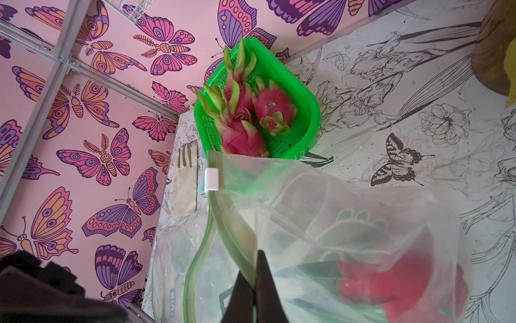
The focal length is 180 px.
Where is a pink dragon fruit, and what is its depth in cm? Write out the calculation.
Pixel: (275, 108)
Edge pixels: (258, 119), (284, 91)
Size in pixels = √((284 − 258)² + (119 − 91)²) = 38 px
Physical size ≈ 7.8 cm
Depth = focal length × physical size ÷ size in pixels = 180 × 7.8 ÷ 38 = 36.9 cm
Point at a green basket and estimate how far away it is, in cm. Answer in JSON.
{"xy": [303, 140], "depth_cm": 30.8}
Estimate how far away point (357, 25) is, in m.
0.42
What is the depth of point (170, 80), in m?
0.68
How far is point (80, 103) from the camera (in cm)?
62.4
